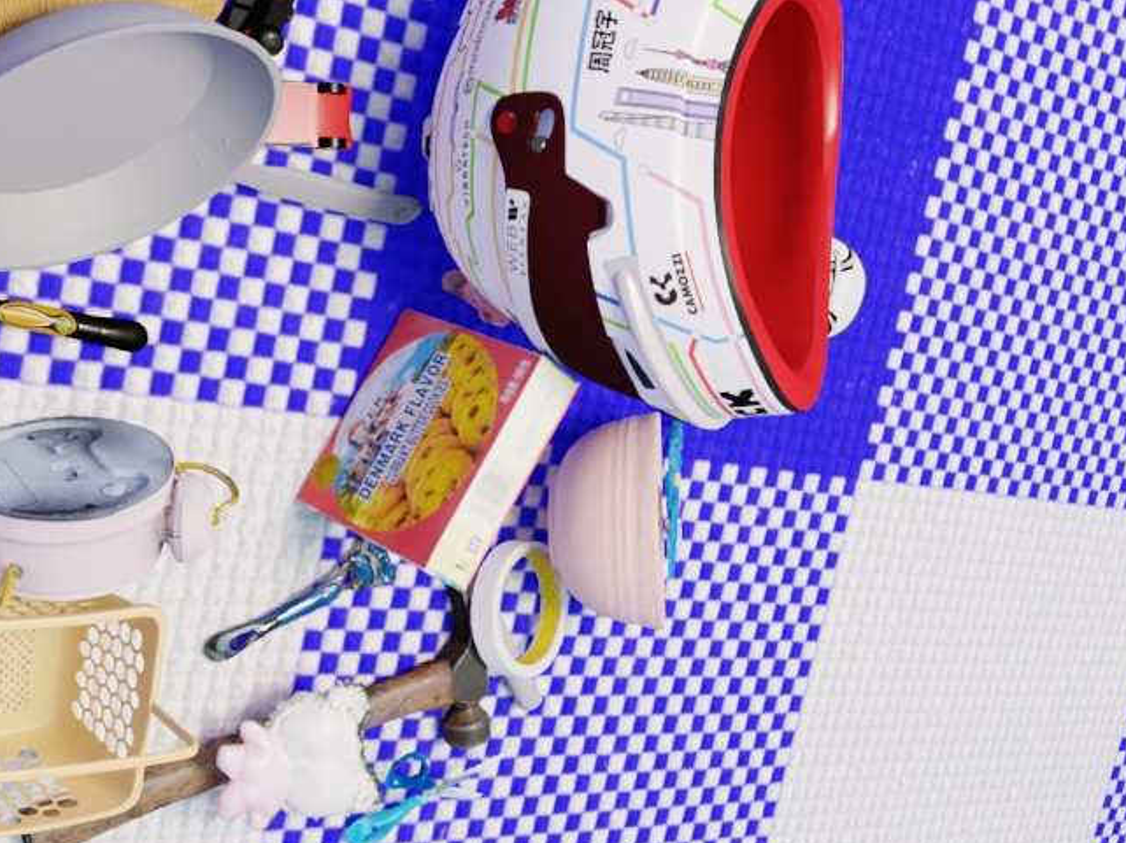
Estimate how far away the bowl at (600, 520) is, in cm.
109.8
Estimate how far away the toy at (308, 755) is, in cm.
100.5
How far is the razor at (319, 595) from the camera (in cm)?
102.9
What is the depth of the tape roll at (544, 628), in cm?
111.1
